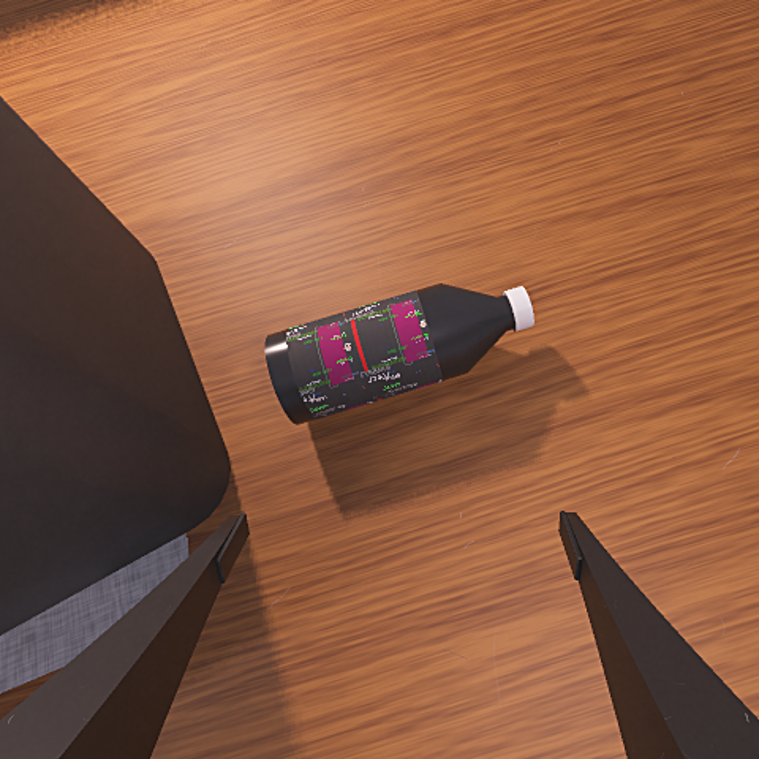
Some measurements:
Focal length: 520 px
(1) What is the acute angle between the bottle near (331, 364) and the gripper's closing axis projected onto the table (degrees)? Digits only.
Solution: 15
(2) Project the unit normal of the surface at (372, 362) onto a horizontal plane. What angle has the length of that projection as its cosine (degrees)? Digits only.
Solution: 49
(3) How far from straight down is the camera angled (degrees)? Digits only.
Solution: 28
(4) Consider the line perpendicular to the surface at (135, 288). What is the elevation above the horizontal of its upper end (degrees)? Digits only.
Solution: 0
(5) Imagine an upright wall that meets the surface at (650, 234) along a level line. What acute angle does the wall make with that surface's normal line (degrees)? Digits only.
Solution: 0
